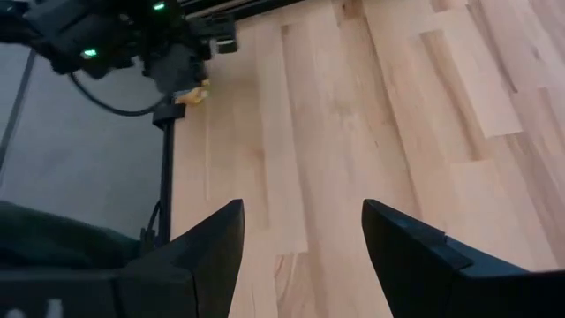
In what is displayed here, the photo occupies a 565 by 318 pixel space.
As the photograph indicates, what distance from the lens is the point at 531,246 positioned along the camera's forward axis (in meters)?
0.29

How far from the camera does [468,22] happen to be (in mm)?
399

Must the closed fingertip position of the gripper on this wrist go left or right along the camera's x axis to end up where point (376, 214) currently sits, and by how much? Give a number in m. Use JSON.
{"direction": "right", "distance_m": 0.020}

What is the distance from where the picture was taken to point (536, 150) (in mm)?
324

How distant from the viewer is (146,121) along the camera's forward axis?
4.923 ft

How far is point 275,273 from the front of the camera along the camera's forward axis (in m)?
0.35

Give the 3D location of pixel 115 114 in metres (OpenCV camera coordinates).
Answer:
(-0.906, -0.254, 1.562)

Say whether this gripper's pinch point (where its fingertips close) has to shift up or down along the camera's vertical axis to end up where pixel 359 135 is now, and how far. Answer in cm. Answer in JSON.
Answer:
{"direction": "up", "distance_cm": 5.2}

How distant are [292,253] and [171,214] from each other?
0.605 feet

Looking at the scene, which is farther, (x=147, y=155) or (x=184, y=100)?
(x=147, y=155)

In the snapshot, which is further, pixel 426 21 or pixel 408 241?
pixel 426 21

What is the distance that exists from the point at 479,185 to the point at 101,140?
1702 millimetres

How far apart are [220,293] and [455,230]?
1.058ft

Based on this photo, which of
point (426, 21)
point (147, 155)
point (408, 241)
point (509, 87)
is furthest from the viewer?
point (147, 155)

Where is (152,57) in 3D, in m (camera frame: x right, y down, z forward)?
(-0.159, -0.127, 0.353)

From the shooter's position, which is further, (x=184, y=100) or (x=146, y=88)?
(x=146, y=88)

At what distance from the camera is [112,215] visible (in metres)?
1.34

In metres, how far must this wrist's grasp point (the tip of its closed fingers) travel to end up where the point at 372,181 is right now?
0.27

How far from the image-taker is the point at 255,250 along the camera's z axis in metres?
0.36

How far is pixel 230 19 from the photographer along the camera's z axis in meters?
0.39

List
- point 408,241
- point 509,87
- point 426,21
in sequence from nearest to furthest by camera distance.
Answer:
point 408,241 < point 509,87 < point 426,21

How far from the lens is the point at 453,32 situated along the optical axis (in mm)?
399

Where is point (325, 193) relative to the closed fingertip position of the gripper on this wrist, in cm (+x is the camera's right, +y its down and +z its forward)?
(4.6, 2.3, 25.6)

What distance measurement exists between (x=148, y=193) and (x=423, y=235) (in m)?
1.43

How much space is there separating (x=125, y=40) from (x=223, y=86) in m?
0.17

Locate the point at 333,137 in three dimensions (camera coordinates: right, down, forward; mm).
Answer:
(71, -32, 389)

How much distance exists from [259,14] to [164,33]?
0.22 metres
